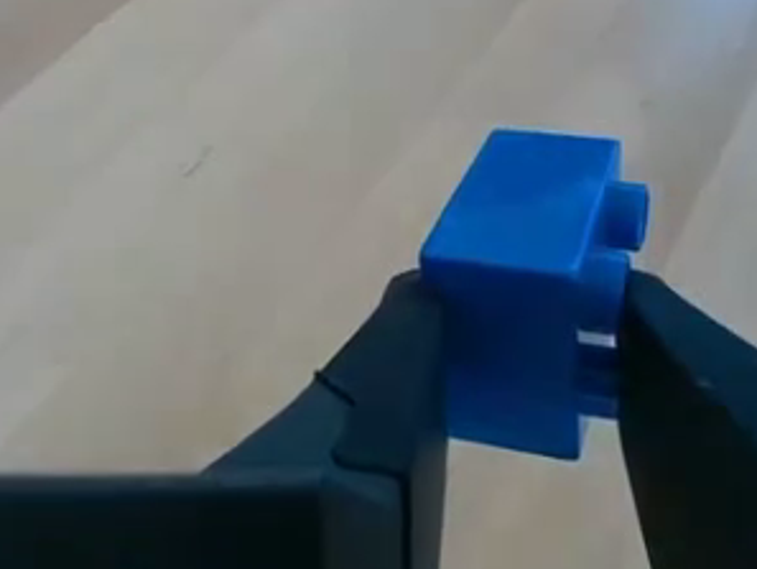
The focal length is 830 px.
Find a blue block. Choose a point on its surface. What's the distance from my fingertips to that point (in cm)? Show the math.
Where the fingertips would meet: pixel (524, 323), depth ≈ 11.0 cm
Blue block: pixel (539, 225), depth ≈ 11.1 cm
Ahead = object depth − fingertip depth = 11.1 − 11.0 = 0.1 cm
Right of the fingertips ≈ 0.2 cm
Down from the fingertips ≈ -1.3 cm
Total distance = √(ahead² + right² + down²) = √(0.1² + 0.2² + (-1.3)²) = 1.3 cm
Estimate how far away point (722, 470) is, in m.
0.069
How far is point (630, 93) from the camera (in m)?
0.474
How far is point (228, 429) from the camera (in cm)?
32.1
